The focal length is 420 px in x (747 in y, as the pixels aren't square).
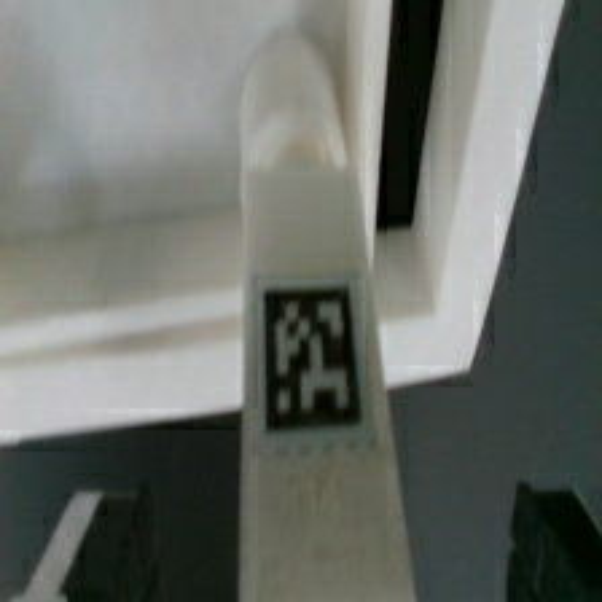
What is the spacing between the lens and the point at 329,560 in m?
0.076

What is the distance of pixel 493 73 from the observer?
4.63 inches

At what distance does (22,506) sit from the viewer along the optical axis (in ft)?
0.741

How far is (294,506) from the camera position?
0.079m

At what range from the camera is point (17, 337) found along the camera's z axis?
5.56 inches

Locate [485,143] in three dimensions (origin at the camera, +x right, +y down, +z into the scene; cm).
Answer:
(5.4, -2.6, 12.7)

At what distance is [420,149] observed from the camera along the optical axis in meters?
0.160

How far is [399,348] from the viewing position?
160 mm

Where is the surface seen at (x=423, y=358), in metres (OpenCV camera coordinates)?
(0.046, 0.014, 0.164)

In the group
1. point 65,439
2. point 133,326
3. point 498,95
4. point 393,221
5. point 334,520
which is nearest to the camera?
point 334,520

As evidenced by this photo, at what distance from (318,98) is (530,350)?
15.2 cm

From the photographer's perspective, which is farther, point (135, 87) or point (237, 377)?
point (237, 377)

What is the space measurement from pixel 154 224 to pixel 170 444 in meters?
0.084

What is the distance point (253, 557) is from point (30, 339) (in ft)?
0.352

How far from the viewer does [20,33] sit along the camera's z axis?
0.414 ft

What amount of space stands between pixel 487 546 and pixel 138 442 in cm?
23.4

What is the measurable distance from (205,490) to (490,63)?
187 mm

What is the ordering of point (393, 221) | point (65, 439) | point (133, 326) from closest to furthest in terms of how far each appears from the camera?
point (133, 326) < point (393, 221) < point (65, 439)

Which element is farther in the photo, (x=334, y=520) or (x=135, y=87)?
(x=135, y=87)

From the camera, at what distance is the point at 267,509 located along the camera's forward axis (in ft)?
0.259

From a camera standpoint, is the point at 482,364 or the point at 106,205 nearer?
the point at 106,205

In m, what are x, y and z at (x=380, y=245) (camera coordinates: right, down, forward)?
(0.029, -0.011, 0.166)

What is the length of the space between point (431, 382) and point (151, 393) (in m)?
0.136
